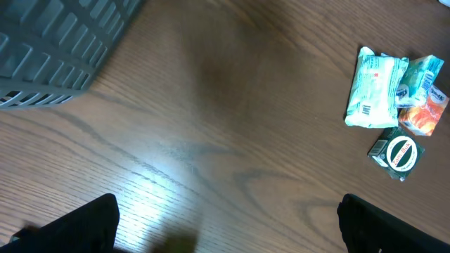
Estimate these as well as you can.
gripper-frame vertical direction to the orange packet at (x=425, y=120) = Down.
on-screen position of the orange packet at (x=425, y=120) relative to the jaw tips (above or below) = Above.
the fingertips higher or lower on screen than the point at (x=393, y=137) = Lower.
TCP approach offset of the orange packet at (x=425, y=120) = 25.3 centimetres.
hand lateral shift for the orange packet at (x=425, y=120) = Right by 31.3 centimetres.
